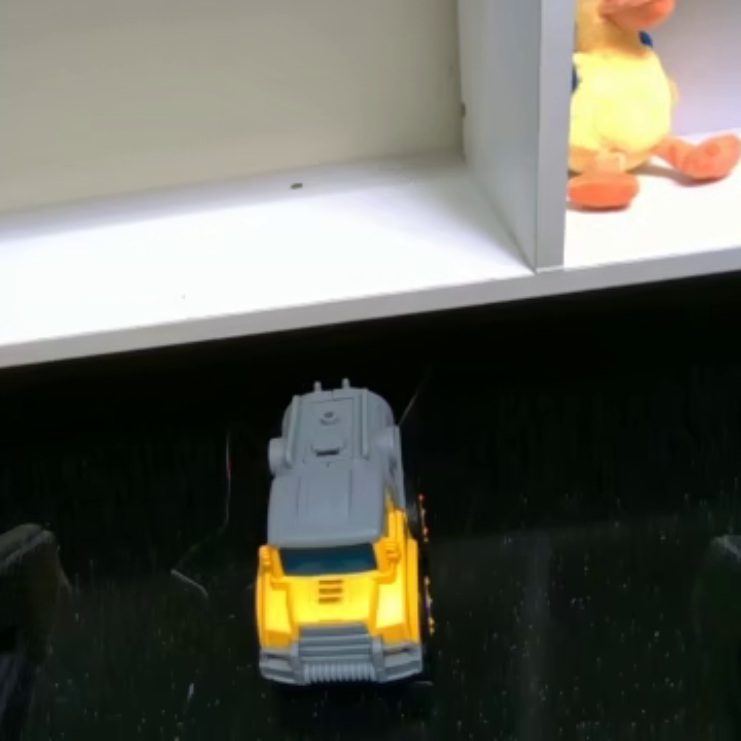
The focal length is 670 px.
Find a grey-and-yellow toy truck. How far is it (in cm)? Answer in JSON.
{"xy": [342, 554], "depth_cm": 22.3}
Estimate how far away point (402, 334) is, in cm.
45.4
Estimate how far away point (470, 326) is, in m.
0.455
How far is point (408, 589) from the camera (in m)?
0.228
